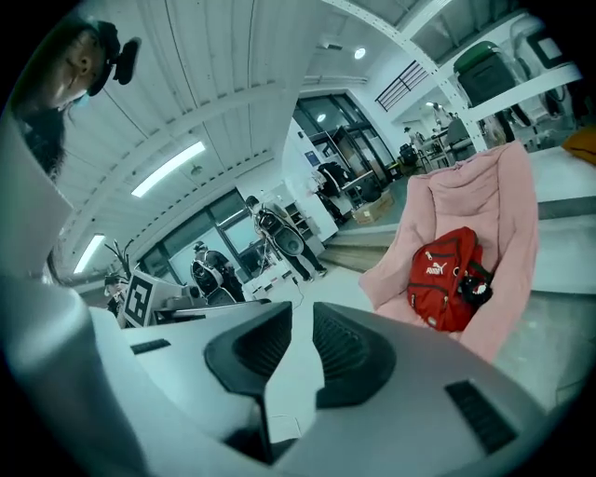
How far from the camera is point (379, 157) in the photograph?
14.086 ft

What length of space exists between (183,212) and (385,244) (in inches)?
156.60

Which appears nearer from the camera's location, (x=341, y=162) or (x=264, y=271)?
(x=264, y=271)

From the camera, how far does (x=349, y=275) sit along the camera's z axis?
5.967ft

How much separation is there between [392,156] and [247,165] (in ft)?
17.084

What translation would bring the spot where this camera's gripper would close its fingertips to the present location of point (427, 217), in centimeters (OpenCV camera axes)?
(65.4, -13.9, 46.5)

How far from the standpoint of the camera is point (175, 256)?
2.906 m

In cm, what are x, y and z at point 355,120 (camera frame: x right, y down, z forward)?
(203.8, -430.6, 425.8)

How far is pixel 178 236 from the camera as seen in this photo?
294.1 centimetres

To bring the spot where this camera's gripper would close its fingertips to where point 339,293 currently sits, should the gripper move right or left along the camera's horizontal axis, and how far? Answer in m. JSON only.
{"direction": "right", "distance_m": 0.481}

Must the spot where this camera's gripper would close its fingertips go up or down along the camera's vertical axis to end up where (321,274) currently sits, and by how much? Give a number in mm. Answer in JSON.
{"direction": "down", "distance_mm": 625}

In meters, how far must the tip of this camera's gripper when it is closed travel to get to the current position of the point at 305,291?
2.207

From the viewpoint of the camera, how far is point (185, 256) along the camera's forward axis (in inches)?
117.17

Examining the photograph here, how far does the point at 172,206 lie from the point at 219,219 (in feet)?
3.893

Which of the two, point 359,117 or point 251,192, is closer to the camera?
point 251,192

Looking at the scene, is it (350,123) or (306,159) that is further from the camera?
(350,123)

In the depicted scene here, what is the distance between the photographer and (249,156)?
9.711 ft

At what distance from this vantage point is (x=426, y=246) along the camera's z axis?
0.508m

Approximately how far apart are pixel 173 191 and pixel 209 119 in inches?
68.01

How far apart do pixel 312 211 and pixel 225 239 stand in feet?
7.077

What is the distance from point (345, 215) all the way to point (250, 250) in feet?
8.061

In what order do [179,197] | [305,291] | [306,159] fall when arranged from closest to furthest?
[305,291], [179,197], [306,159]

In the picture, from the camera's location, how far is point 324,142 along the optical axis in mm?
3987

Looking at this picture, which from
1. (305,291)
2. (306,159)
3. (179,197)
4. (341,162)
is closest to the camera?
(305,291)

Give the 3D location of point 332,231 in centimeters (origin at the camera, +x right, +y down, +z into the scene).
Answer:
(68.4, -6.2, 299.5)

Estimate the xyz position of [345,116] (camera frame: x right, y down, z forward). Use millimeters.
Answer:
(1654, -4364, 4181)

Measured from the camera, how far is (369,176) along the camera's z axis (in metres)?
2.504
